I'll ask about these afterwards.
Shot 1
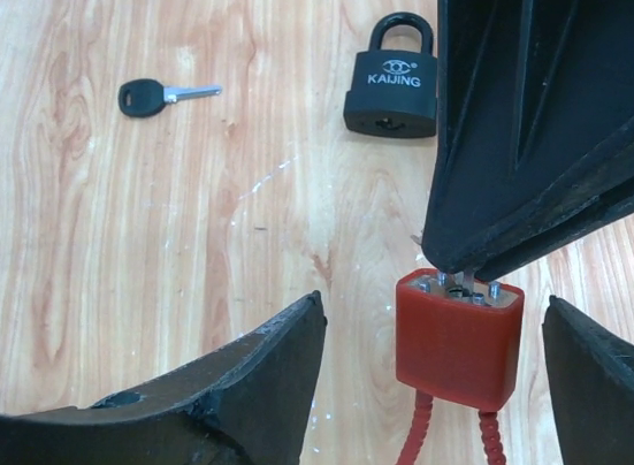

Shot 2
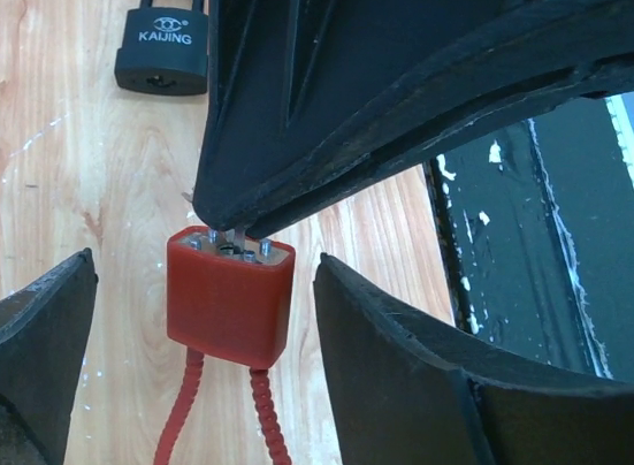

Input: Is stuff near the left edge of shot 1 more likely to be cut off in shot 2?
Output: Yes.
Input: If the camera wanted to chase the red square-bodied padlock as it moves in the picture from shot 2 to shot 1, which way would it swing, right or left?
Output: Right.
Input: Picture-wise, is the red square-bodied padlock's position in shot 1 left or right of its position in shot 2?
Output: Right.
